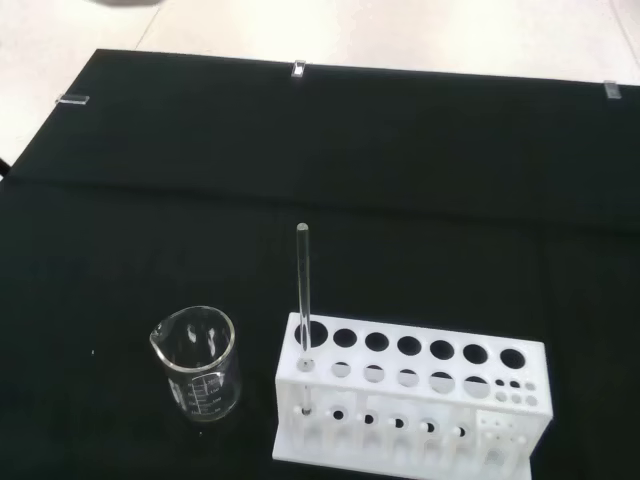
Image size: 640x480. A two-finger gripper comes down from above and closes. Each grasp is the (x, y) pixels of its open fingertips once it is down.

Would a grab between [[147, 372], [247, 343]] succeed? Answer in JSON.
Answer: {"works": true}

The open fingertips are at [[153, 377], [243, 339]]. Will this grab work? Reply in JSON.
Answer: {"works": true}

